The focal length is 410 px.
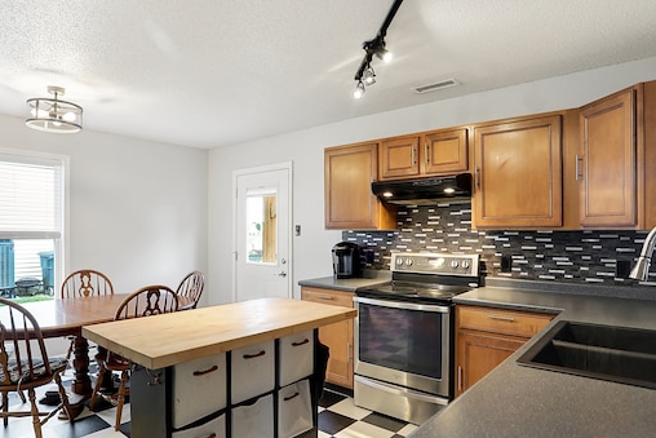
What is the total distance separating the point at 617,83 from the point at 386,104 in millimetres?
1559

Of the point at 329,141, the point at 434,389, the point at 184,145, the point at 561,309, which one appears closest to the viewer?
the point at 561,309

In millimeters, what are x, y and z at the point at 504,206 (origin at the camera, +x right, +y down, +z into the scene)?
(1154, -82, 2749)

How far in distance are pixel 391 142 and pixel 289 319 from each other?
1.85 m

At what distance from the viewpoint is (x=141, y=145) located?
15.4 ft

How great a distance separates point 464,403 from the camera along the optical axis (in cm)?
97

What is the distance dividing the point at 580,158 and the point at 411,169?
1.09 m

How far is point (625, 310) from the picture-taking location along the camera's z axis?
7.07ft

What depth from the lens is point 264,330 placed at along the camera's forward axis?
1.70m

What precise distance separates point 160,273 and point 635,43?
15.4 feet

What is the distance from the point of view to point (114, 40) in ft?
7.50

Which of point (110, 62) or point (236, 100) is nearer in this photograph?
point (110, 62)

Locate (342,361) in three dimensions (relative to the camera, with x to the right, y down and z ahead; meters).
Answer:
(0.11, 1.10, 3.16)

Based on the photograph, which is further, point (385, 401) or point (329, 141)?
point (329, 141)

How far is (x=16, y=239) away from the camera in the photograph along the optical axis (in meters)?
3.75

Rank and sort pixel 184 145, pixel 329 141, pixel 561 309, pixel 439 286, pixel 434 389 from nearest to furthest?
pixel 561 309
pixel 434 389
pixel 439 286
pixel 329 141
pixel 184 145

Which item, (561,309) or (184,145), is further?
(184,145)

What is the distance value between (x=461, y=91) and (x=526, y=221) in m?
1.13

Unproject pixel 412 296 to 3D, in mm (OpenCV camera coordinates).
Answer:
(555, 513, 2720)

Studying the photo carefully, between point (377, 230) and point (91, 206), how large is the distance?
2.95 meters

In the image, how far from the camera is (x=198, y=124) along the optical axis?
13.5 feet

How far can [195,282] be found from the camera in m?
3.59

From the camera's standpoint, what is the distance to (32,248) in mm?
3865
